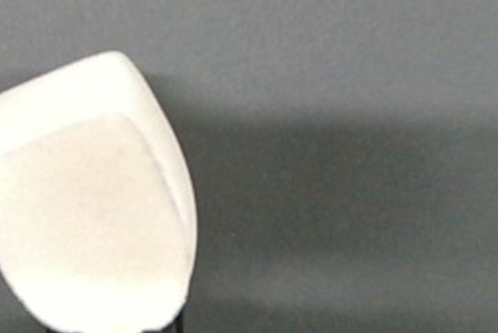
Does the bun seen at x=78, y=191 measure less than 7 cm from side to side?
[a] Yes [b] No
[a] Yes
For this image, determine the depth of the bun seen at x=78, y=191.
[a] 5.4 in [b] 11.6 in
[a] 5.4 in
